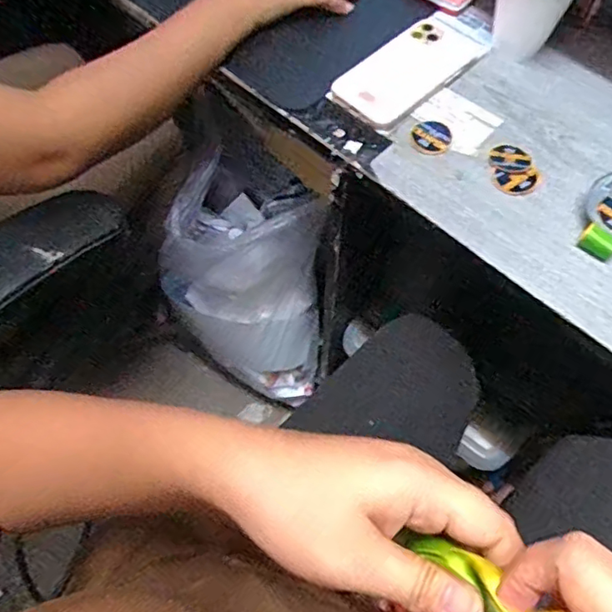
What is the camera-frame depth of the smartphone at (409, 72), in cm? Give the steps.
Edge pixels: (351, 113), (460, 30)
Actual size parallel to the image plane ≈ 13.4 cm
Apparent size = √((460 - 351)² + (113 - 30)²) = 137 px
Focal length ≈ 570 px
Distance = focal length · actual size / apparent size = 570 · 13.4 / 137 = 55.8 cm
